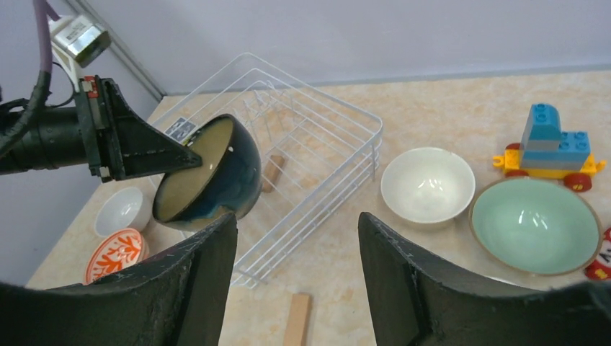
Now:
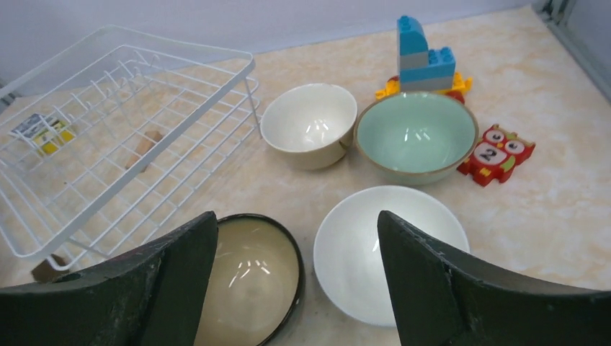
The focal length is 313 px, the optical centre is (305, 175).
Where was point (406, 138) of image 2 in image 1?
[520, 220]
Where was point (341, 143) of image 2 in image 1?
[454, 218]
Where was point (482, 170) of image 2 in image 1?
[598, 271]
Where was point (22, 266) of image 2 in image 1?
hidden
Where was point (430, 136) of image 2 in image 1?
[548, 226]
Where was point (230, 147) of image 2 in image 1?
[344, 184]
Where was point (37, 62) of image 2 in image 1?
[183, 70]
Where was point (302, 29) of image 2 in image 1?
[421, 65]
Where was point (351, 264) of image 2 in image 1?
hidden
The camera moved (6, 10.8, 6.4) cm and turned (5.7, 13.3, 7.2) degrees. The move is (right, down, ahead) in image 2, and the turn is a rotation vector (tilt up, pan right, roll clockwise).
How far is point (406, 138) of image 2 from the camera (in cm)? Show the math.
In image 1: (520, 220)
Lens distortion: small
Without the rotation = (520, 220) rotated by (-5.7, -13.3, -7.2) degrees = (434, 225)
Shift in y = 225 - 138 = 87 px
Pixels from centre = 225 - 175 = 50 px
Depth = (focal length * move down - pixels from centre * move ahead) / shift = (313 * 10.8 - 50 * 6.4) / 87 = (3380.4 - 320) / 87 = 3060.4 / 87 = 35.2 cm
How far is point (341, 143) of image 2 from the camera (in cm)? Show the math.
In image 1: (454, 218)
Lens distortion: small
Without the rotation = (454, 218) rotated by (-5.7, -13.3, -7.2) degrees = (380, 232)
Shift in y = 232 - 143 = 89 px
Pixels from centre = 232 - 175 = 57 px
Depth = (focal length * move down - pixels from centre * move ahead) / shift = (313 * 10.8 - 57 * 6.4) / 89 = (3380.4 - 364.8) / 89 = 3015.6 / 89 = 33.9 cm
